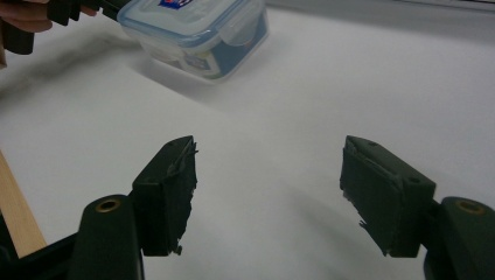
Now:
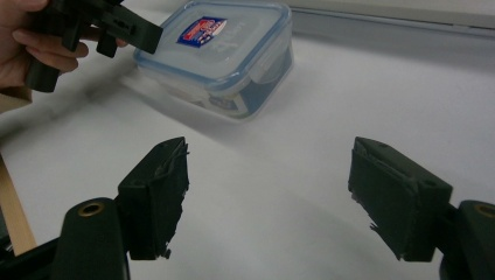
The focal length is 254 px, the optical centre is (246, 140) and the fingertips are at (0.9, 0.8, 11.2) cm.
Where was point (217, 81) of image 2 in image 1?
[190, 37]
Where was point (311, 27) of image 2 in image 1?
out of view
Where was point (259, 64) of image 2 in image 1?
[230, 25]
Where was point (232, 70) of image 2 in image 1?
[204, 28]
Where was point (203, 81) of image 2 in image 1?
[177, 36]
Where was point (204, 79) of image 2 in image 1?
[178, 35]
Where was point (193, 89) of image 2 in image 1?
[169, 47]
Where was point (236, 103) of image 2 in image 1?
[208, 62]
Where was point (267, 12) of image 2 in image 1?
out of view
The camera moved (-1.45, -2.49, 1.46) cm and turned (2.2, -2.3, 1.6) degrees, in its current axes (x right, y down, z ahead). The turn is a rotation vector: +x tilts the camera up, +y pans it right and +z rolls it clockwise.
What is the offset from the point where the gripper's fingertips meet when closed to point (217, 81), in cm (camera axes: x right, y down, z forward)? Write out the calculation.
Same point in image 1: (190, 37)
Lens distortion: small
Without the rotation = (190, 37) rotated by (-2.2, 2.3, -1.6) degrees = (199, 50)
Disparity in y = 50 - 81 = -31 px
Pixels from centre = 50 - 140 = -90 px
Depth = (focal length × move down - pixels from centre × move ahead) / disparity = (254 × (-2.49) - (-90) × 1.46) / (-31) = (-632.46 - (-131.4)) / (-31) = -501.06 / (-31) = 16.2 cm
Right of the camera = (x - centre x) × depth / focal length = (217 - 246) × 16.2 / 254 = -1.8 cm
Down from the camera = (y - centre y) × depth / focal length = (81 - 140) × 16.2 / 254 = -3.8 cm
Offset = (right, down, depth) - fingertips = (-1.8, -3.8, 16.2) - (0.9, 0.8, 11.2) = (-2.7, -4.6, 5.0) cm
Between the fingers? no
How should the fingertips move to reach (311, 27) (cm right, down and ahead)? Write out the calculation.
Same point in image 1: out of view, so can't triangulate
Estimated depth ≈ 24.6 cm
Right of the camera ≈ 6.3 cm
Down from the camera ≈ -11.1 cm
Offset = (right, down, depth) - fingertips = (6.3, -11.1, 24.6) - (0.9, 0.8, 11.2) = (5.4, -11.9, 13.4) cm
Between the fingers? no
